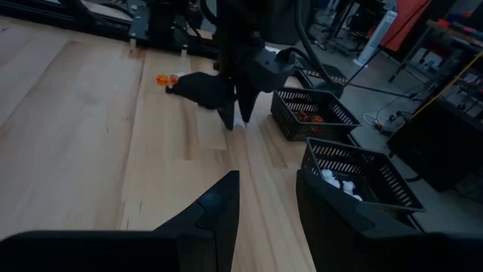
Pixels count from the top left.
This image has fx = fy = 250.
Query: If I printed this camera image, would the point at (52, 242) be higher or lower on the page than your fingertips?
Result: lower
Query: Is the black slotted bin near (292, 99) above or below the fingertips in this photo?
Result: above
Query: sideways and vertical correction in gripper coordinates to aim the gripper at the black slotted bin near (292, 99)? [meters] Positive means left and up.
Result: (-0.088, -0.049)
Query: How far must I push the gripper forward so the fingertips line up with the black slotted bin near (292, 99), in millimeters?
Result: 400
